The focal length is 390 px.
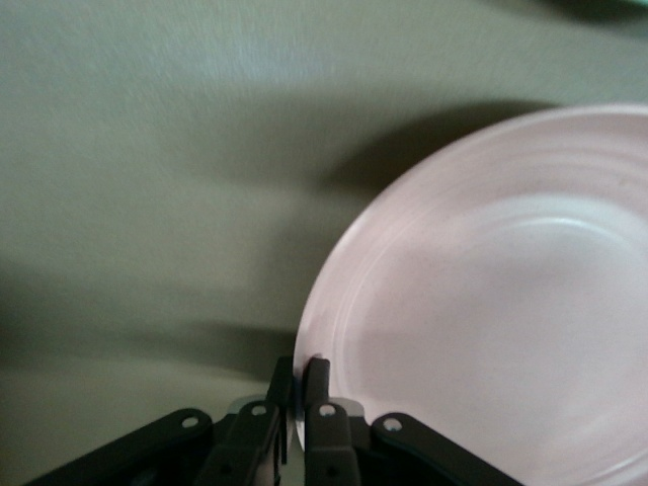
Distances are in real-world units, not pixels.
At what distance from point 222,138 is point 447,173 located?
0.260 feet

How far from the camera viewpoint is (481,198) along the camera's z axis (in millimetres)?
143

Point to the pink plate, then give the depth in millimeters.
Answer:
(486, 305), 160 millimeters

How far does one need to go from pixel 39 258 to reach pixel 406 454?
0.151m

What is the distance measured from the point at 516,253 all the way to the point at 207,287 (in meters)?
0.123

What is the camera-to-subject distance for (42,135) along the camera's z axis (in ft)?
0.447

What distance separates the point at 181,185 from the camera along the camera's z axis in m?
0.143

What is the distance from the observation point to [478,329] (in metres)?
0.164

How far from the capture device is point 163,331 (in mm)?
164

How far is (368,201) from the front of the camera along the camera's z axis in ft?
0.480

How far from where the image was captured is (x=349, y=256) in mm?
145

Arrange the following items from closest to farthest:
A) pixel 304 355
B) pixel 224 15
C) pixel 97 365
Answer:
pixel 224 15 < pixel 304 355 < pixel 97 365

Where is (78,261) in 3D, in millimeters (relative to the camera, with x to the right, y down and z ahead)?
(-98, 6, 153)

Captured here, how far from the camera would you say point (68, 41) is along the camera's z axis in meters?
0.126

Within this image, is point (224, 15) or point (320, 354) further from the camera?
point (320, 354)

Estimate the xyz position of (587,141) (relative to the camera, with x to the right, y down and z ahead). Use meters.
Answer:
(0.087, -0.035, 0.130)

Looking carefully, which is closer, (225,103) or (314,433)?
(314,433)

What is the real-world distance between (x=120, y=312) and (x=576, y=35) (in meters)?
0.195
